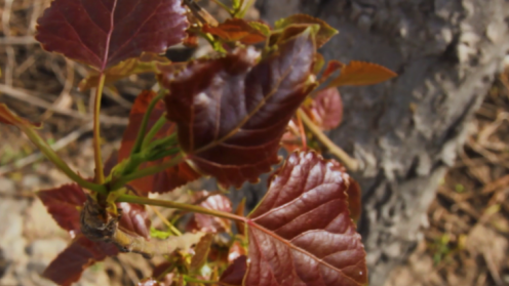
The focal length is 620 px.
Say the depth of the red leaf seen at column 303, row 245.
26.5 cm.

Say the depth of the green stem seen at column 180, row 207.
25.0 cm.

Say the depth of the spot at column 276, row 264.
26.3 cm.

Say the depth of the spot at column 295, row 192.
27.0 cm.

